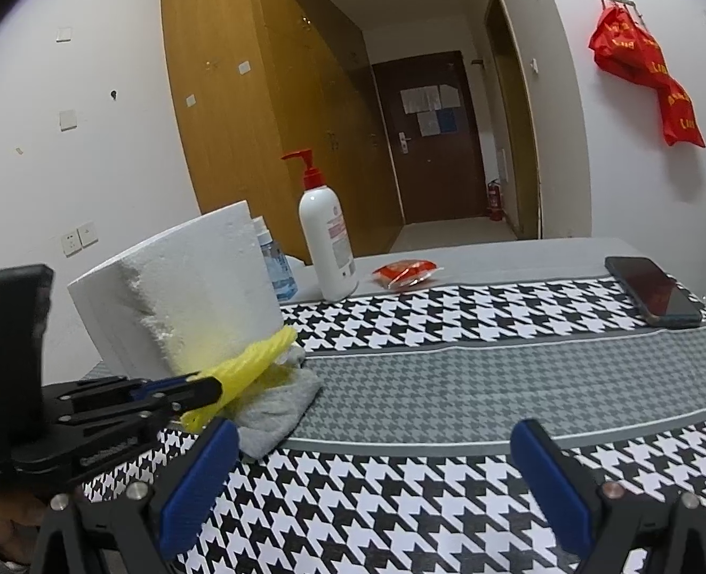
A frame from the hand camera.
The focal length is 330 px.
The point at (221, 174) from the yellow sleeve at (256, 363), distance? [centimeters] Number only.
155.8
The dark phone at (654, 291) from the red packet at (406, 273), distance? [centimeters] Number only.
30.3
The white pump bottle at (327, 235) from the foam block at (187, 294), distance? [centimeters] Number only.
18.8
